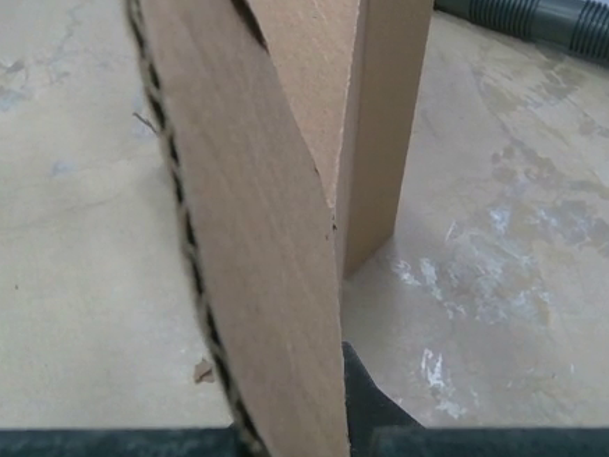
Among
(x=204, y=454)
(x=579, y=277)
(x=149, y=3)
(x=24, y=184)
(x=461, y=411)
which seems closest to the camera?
(x=204, y=454)

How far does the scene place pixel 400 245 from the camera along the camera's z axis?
0.422m

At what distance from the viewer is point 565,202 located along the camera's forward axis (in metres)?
0.438

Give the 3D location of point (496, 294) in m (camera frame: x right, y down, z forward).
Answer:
(0.127, 0.044, 0.393)

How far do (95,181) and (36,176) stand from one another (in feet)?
0.161

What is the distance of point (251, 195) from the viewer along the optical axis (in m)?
0.070

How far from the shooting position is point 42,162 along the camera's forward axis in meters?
0.494

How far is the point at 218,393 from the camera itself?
0.363 meters

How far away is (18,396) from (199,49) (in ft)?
1.196

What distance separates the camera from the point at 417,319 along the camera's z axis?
38.6 centimetres

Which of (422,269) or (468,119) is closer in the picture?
(422,269)

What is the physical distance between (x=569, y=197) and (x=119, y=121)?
0.369m

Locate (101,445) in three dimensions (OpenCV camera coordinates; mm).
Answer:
(-11, 12, 34)

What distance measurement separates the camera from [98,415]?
35.8 cm

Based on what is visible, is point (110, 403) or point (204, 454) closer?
point (204, 454)

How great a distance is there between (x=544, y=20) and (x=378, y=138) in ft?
0.911

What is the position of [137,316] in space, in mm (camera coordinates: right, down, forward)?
(-108, 57, 399)

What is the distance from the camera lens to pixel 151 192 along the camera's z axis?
1.533ft

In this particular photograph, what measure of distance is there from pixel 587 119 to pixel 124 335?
1.309 feet

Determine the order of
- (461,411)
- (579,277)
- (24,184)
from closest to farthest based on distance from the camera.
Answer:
(461,411) < (579,277) < (24,184)

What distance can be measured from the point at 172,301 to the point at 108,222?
9.0cm

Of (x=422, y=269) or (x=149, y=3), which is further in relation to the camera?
(x=422, y=269)

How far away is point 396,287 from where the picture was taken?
0.401 meters
